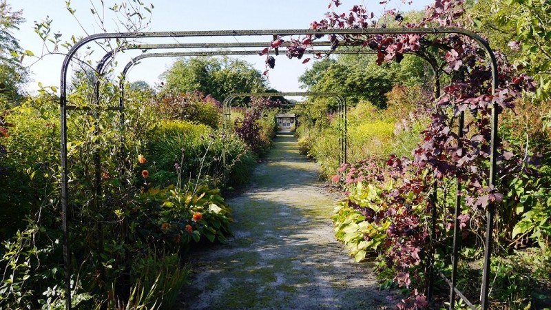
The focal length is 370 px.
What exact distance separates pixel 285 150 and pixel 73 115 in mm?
14681

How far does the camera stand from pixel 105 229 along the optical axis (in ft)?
9.11

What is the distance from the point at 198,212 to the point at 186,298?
1.24 meters

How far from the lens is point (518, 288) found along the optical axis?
2951mm

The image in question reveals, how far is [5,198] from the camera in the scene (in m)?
2.68

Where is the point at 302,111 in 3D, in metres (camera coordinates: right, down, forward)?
(1.56, -2.47, 21.52)

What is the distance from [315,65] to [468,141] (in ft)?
155

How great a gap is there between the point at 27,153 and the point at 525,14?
409 centimetres

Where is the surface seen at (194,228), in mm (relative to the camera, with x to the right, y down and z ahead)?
(-988, 895, 4570)

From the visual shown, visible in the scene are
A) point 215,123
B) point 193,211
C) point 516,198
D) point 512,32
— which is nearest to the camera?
point 516,198

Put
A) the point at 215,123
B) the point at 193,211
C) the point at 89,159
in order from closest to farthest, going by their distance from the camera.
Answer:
the point at 89,159 < the point at 193,211 < the point at 215,123

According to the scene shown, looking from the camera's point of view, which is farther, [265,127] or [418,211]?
[265,127]

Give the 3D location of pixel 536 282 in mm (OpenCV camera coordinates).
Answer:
(2108, 1025, 3020)

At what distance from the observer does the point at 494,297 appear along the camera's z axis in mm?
2943

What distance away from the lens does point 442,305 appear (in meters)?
3.10

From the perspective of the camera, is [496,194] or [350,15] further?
[350,15]

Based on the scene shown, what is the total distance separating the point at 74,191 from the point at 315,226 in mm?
3700

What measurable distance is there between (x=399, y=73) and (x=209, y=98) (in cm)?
1071

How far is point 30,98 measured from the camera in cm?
293

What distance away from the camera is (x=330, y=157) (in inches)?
396

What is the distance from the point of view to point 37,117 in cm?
409

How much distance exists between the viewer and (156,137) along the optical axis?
805 cm

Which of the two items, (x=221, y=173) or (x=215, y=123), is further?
(x=215, y=123)
